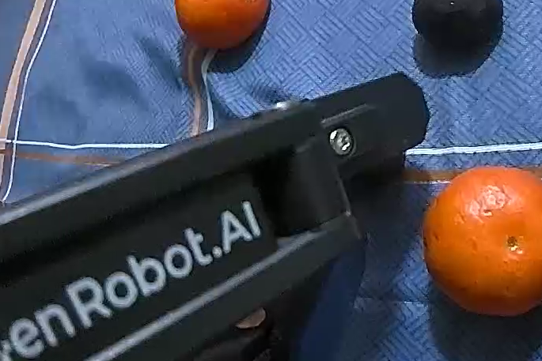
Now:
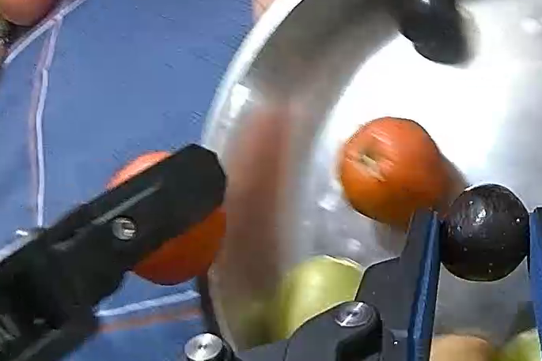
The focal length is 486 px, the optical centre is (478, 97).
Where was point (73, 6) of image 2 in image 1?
out of view
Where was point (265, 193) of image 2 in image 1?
out of view
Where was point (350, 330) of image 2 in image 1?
on the gripper
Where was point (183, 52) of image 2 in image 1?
out of view
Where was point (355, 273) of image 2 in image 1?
out of view
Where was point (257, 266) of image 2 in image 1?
out of view
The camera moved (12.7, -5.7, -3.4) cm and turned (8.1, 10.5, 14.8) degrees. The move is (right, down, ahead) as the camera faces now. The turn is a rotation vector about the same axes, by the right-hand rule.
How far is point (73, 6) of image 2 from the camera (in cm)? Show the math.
Match in image 1: out of view, so can't triangulate
Estimated depth ≈ 26.4 cm
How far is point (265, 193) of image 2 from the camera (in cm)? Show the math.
Match in image 1: out of view, so can't triangulate
Estimated depth ≈ 17.1 cm
